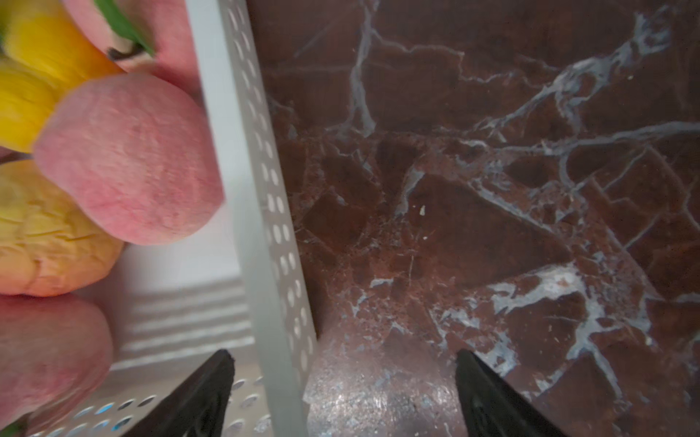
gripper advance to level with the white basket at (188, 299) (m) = 0.062
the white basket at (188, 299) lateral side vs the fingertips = left
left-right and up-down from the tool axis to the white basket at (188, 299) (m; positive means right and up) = (-0.104, -0.031)
